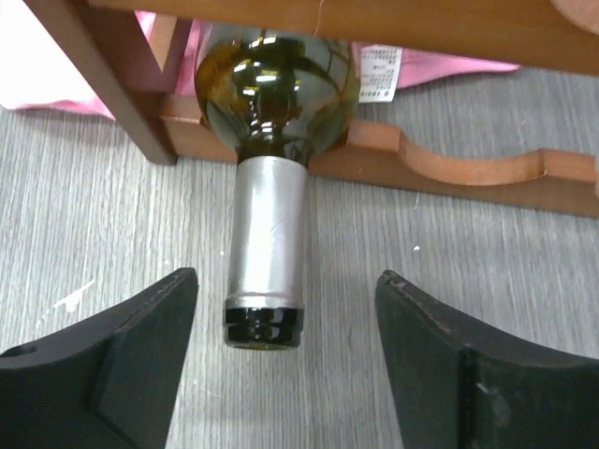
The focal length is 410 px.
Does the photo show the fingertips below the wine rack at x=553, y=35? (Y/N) Y
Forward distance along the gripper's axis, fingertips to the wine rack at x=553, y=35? 0.03m
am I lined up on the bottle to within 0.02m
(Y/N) N
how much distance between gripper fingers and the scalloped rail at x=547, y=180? 0.14m
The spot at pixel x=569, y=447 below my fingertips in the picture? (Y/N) Y
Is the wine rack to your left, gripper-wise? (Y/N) N
